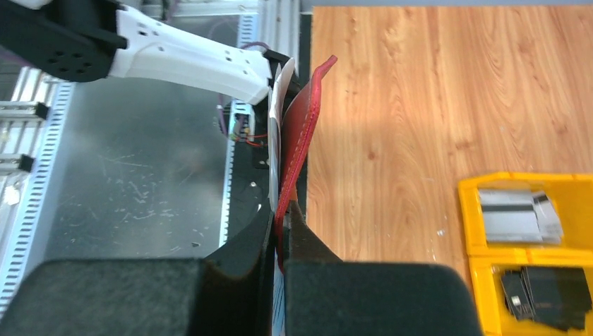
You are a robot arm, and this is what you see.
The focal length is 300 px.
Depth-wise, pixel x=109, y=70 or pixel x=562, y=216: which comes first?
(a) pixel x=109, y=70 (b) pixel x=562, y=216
a
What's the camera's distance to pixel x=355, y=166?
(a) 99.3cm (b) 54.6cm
b
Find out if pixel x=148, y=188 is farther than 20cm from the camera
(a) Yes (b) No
a
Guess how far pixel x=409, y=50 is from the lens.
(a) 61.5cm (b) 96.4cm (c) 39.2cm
a
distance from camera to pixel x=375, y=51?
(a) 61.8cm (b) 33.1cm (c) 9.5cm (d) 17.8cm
a
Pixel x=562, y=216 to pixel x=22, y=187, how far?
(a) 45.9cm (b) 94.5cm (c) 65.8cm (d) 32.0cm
b
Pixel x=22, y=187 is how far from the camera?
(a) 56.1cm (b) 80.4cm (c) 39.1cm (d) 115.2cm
a
